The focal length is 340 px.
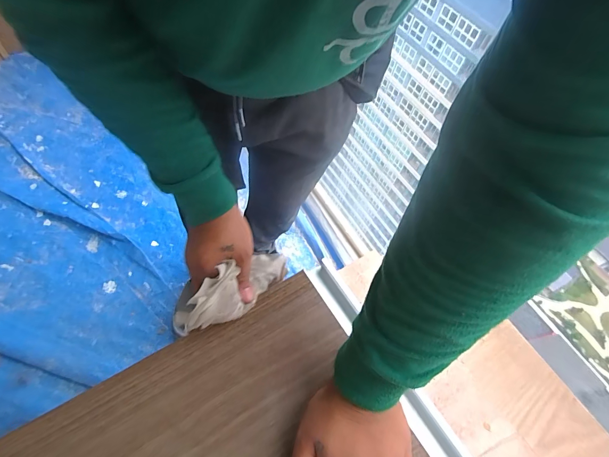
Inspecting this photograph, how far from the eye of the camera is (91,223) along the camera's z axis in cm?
110.3

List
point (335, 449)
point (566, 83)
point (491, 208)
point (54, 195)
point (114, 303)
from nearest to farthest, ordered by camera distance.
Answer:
point (566, 83)
point (491, 208)
point (335, 449)
point (114, 303)
point (54, 195)

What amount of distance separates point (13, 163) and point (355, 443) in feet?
4.930

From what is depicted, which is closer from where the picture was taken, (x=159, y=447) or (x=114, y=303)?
(x=159, y=447)

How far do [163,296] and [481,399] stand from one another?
90.6cm

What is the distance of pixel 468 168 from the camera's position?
212 mm

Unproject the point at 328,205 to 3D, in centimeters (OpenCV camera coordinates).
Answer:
(7.5, -7.8, 117.6)

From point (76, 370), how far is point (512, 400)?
40.28 inches

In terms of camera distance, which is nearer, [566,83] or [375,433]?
[566,83]

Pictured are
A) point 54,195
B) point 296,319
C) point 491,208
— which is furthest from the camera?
point 54,195

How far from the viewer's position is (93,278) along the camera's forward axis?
1034 mm

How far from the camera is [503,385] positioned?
417mm

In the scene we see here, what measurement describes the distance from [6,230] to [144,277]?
0.516 meters

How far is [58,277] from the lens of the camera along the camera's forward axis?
102.1cm

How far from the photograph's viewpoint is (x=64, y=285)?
1.011 meters

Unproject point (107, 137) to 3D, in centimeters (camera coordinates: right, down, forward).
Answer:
(-76.4, -35.4, 125.6)

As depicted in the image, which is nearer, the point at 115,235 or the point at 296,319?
the point at 296,319

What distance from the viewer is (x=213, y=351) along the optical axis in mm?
373

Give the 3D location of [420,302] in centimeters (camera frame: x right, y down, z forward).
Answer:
(7.9, 5.1, 24.4)

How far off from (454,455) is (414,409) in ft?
0.174

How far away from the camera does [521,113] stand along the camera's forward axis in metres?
0.171

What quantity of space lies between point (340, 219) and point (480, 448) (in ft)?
2.694

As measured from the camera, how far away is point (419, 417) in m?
0.375
